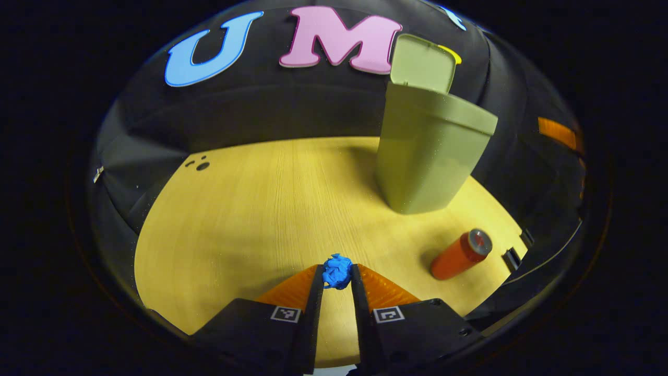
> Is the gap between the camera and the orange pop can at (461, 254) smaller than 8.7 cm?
no
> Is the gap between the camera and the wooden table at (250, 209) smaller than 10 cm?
no
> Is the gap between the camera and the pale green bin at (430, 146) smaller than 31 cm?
yes
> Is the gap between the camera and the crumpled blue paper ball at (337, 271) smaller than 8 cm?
no
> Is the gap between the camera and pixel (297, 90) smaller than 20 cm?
no
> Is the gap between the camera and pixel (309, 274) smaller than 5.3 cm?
no
